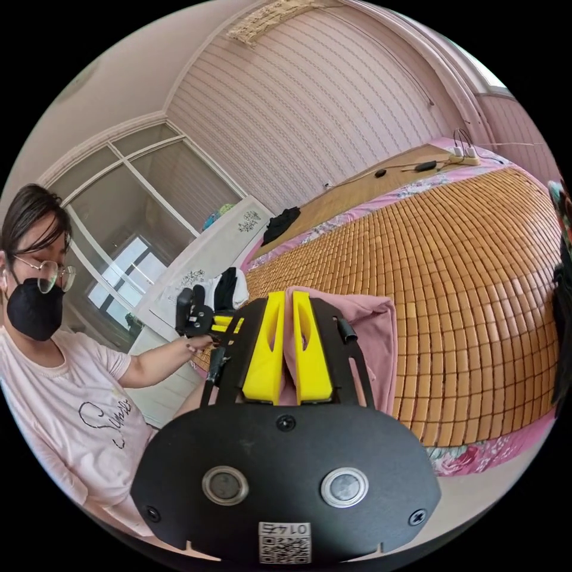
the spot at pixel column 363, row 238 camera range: 23.3 inches.
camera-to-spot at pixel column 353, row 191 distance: 39.9 inches.
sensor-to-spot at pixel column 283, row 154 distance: 54.9 inches.
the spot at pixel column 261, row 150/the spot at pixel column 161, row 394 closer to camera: The spot at pixel column 161, row 394.
